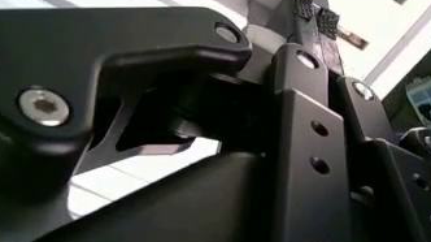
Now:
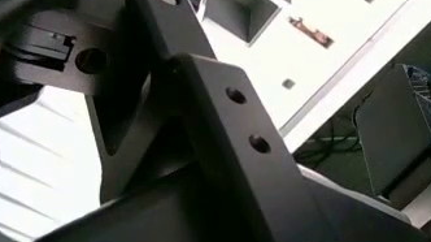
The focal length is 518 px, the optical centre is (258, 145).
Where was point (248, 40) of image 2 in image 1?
hidden
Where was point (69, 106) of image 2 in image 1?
hidden
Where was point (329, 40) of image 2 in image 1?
[363, 42]
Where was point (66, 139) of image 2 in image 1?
hidden
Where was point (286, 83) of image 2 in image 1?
hidden
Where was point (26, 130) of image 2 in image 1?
hidden
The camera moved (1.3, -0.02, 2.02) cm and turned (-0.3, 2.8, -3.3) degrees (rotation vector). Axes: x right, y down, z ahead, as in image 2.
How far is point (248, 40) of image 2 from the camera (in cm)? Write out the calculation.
Match in image 1: hidden, so can't triangulate
Depth by eye ≈ 31.3 cm
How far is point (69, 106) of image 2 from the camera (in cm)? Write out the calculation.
Match in image 1: hidden, so can't triangulate
Depth by eye ≈ 37.3 cm
